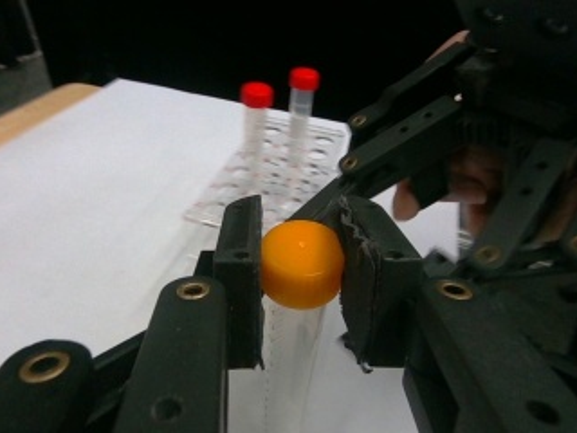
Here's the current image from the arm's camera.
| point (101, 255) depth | 31.6 cm |
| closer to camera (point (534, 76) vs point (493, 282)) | Point (493, 282) |
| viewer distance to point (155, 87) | 57.3 cm |
